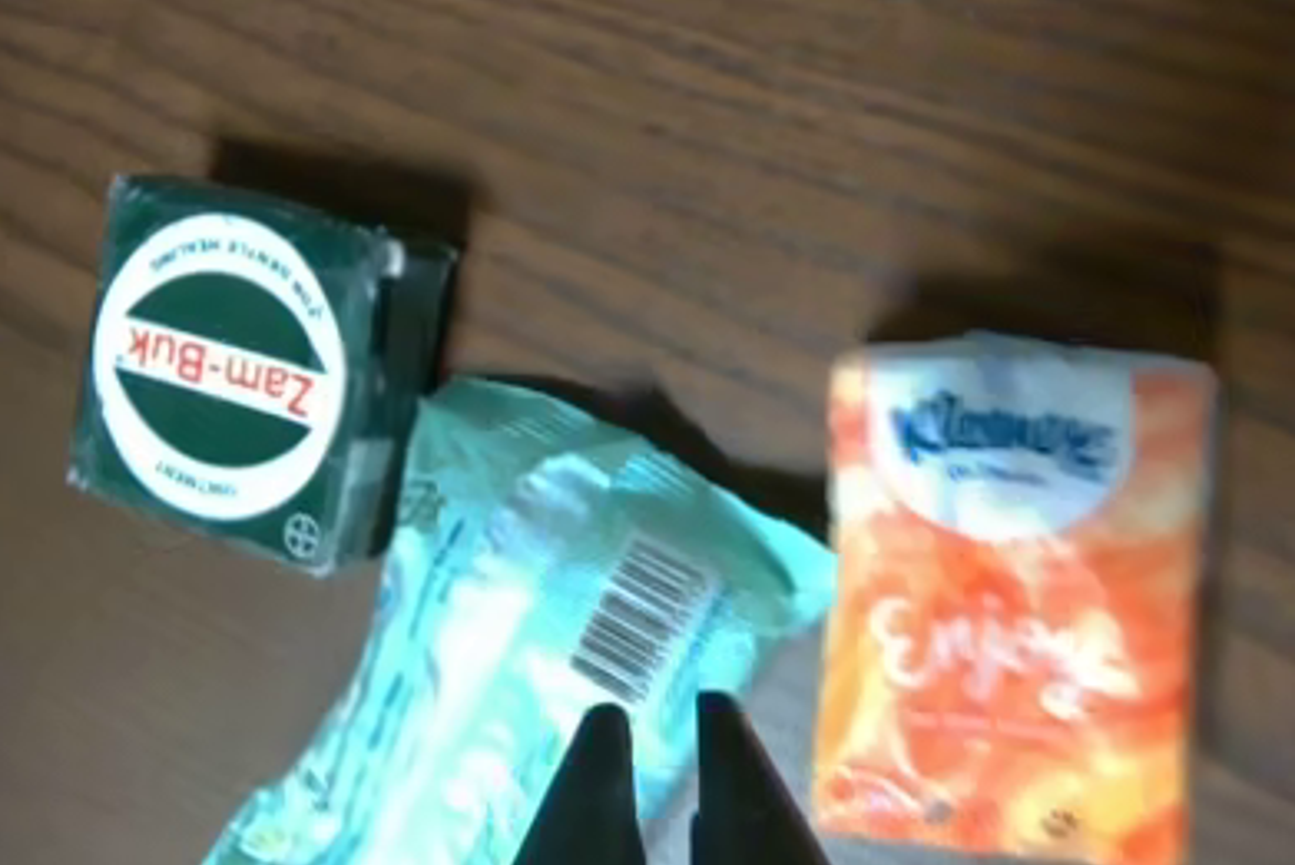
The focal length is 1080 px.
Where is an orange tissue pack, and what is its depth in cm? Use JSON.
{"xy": [1018, 604], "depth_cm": 14.9}
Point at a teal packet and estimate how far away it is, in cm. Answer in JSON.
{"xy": [458, 757], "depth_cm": 17.5}
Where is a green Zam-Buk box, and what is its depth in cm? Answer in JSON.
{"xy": [236, 376], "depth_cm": 19.4}
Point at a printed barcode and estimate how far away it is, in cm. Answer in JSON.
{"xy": [654, 611], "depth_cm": 17.0}
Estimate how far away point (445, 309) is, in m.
0.208
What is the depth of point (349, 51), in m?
0.212
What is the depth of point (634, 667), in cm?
16.9
